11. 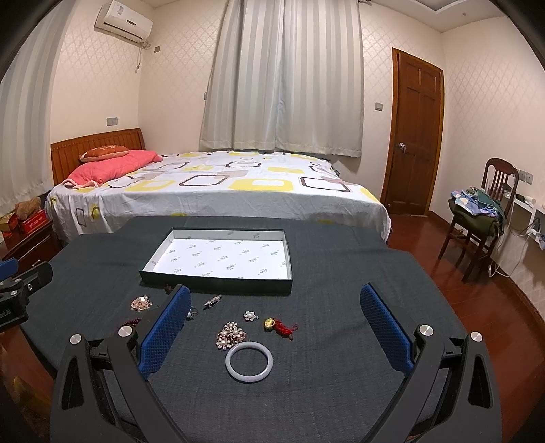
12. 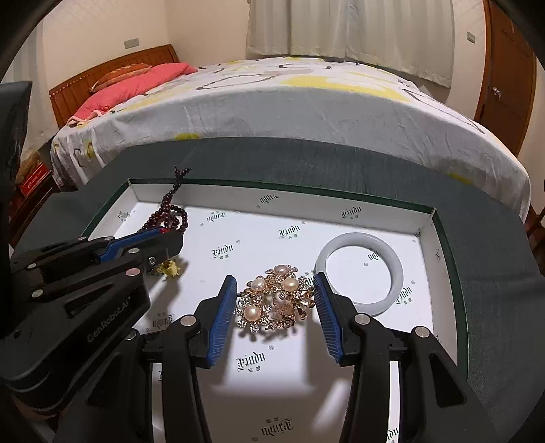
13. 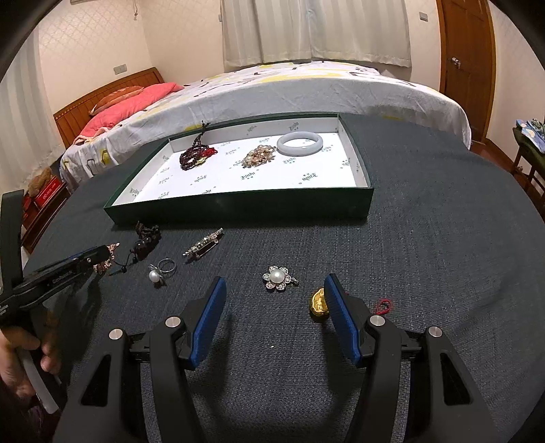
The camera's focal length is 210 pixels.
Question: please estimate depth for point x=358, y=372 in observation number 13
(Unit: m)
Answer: The camera is separated from point x=358, y=372 in observation number 13 by 0.10 metres.

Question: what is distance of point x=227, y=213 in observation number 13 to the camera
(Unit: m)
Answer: Point x=227, y=213 in observation number 13 sits 0.20 metres from the camera.

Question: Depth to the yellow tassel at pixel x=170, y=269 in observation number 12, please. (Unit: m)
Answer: Measured from the camera, the yellow tassel at pixel x=170, y=269 in observation number 12 is 0.15 metres away.

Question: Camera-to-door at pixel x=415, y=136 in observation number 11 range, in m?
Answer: Relative to the camera, the door at pixel x=415, y=136 in observation number 11 sits at a depth of 1.82 metres.

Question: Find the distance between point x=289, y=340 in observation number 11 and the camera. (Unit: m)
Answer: The camera's distance to point x=289, y=340 in observation number 11 comes out to 0.30 metres.

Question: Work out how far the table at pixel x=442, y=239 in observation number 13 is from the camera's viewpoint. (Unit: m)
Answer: Along the camera's viewing axis, the table at pixel x=442, y=239 in observation number 13 is 0.15 metres out.

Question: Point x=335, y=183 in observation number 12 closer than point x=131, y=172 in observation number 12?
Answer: yes

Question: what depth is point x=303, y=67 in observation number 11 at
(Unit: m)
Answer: The depth of point x=303, y=67 in observation number 11 is 1.58 metres.

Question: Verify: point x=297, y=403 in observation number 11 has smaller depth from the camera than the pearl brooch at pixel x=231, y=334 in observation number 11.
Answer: yes

